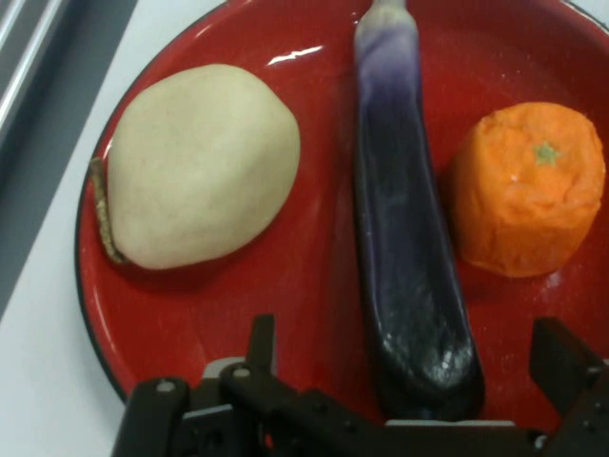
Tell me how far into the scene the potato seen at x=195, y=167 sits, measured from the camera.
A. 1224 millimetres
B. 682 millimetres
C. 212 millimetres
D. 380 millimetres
C. 212 millimetres
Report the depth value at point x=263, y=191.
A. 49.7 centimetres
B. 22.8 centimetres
B. 22.8 centimetres
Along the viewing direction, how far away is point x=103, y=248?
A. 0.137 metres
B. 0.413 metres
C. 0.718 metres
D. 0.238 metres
D. 0.238 metres
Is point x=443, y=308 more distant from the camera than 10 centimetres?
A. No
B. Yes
B. Yes
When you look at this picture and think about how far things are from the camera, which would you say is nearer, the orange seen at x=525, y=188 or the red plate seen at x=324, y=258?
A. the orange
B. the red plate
A. the orange
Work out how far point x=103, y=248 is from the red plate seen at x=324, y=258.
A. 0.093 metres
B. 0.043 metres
A. 0.093 metres
